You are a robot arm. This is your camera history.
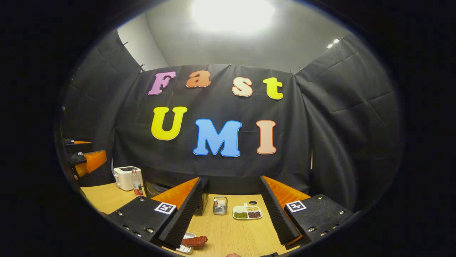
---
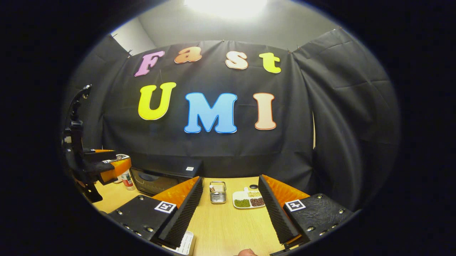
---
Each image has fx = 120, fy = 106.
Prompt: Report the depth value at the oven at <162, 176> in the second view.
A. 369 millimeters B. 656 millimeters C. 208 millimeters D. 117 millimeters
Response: A.

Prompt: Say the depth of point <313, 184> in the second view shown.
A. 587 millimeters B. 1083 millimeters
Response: A.

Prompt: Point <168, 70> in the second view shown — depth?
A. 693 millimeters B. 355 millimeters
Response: A.

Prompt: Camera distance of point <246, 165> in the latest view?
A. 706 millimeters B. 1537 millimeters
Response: A.

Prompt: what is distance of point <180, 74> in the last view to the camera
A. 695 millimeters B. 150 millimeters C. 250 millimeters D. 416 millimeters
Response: A.

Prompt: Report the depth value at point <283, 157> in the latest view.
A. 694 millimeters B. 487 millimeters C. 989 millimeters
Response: A.

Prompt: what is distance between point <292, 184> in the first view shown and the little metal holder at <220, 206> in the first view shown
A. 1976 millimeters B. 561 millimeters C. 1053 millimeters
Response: B.

